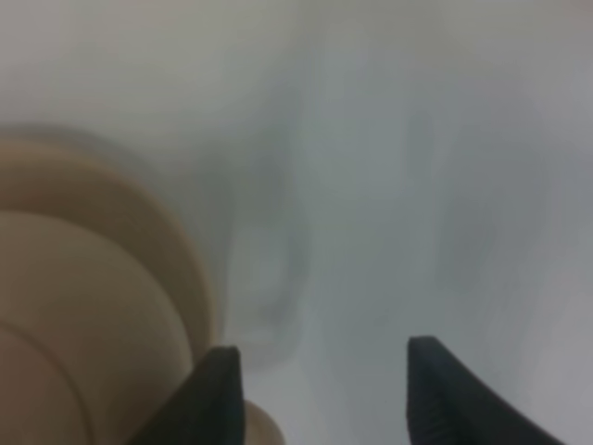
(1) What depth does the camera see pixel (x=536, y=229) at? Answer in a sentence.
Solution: The estimated depth of pixel (x=536, y=229) from the camera is 21.0 centimetres.
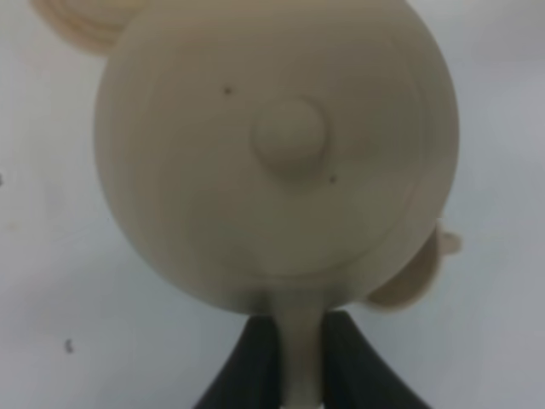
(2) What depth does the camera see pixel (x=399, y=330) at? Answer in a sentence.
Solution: The estimated depth of pixel (x=399, y=330) from the camera is 31.1 centimetres.
